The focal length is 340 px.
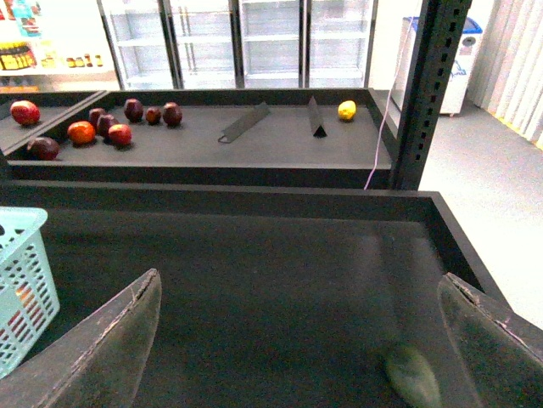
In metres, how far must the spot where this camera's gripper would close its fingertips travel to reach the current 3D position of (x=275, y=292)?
0.526

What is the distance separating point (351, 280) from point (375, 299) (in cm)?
5.8

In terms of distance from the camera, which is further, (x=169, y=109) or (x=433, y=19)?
(x=169, y=109)

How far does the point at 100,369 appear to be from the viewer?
0.070 m

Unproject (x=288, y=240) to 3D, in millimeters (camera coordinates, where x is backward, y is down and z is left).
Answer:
(-736, 69, -37)

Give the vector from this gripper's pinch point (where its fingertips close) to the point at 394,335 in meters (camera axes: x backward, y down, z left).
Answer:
(-0.428, 0.177, -0.186)

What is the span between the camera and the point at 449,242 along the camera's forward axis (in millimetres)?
649

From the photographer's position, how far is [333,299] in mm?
595

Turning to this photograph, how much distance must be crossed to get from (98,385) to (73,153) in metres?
1.265

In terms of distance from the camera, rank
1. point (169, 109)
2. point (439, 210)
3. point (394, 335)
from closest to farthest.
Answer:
point (394, 335) → point (439, 210) → point (169, 109)

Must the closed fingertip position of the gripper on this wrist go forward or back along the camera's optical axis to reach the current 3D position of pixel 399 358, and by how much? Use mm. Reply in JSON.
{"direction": "forward", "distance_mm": 351}

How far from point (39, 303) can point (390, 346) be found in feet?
1.778

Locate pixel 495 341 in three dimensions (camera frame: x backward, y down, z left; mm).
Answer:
(-78, 31, -52)

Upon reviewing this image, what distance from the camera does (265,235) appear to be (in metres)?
0.748

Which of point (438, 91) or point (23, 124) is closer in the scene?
point (438, 91)

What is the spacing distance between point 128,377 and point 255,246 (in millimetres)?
638

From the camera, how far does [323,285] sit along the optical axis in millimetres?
625

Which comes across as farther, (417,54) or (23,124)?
(23,124)

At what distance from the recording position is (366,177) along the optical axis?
0.848 m

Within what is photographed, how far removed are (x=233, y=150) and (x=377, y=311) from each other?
2.404ft

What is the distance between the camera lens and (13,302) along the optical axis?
1.524 feet

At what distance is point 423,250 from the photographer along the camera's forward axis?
700mm

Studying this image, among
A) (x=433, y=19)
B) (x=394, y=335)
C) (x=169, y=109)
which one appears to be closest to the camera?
(x=394, y=335)

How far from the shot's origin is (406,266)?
0.662 metres

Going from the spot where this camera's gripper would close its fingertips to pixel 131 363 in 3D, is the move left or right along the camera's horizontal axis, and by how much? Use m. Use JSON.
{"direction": "left", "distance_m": 0.042}

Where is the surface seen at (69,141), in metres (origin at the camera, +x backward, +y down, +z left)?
(-1.227, -0.244, 0.742)

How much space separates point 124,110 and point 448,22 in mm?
1225
